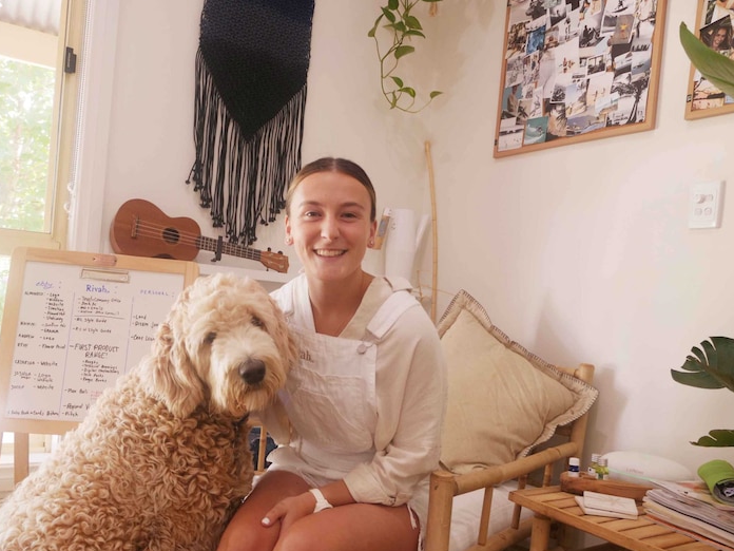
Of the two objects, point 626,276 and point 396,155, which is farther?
point 396,155

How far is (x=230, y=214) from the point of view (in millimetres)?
2396

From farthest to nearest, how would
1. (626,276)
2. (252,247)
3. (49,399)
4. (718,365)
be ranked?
(252,247) → (626,276) → (49,399) → (718,365)

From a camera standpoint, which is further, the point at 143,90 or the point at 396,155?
the point at 396,155

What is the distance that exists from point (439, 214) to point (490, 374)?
1.03 metres

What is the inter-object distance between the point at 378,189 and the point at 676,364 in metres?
1.52

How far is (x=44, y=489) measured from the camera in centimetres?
110

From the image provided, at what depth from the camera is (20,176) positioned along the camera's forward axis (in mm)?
2175

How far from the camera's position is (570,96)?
2.23 m

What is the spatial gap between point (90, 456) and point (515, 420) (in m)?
1.32

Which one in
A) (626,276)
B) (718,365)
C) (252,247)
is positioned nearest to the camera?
(718,365)

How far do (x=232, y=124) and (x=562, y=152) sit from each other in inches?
51.7

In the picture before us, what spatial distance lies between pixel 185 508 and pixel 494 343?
1.29 metres

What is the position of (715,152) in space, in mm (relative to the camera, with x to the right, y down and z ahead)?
(1058, -373, 1803)

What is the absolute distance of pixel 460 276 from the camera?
8.72 ft

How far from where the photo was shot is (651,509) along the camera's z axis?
1438 mm

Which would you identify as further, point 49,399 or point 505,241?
point 505,241

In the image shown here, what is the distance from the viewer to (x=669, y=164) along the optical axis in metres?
1.92

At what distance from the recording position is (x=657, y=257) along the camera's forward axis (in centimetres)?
192

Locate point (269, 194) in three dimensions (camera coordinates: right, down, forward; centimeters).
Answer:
(-42, -35, 250)

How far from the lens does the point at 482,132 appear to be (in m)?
2.61

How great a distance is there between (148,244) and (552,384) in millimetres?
1513

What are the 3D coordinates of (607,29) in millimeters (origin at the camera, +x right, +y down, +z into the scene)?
(857, -876, 2113)
